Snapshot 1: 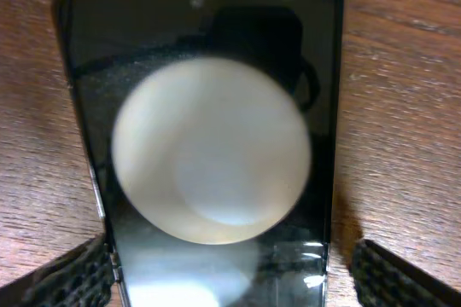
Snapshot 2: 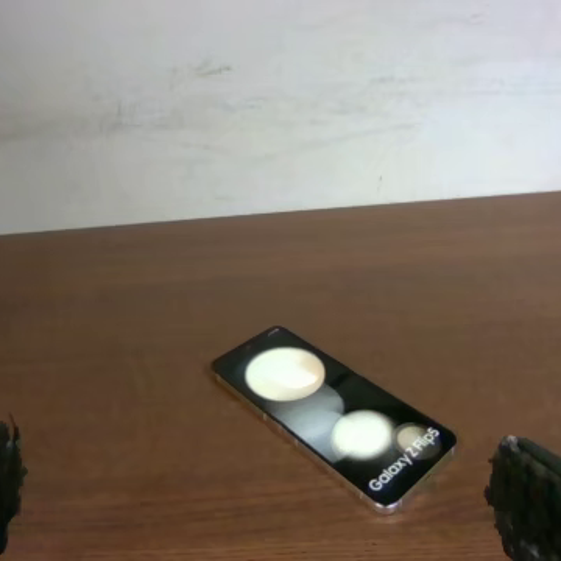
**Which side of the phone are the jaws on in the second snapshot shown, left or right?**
left

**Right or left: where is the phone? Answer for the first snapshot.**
left

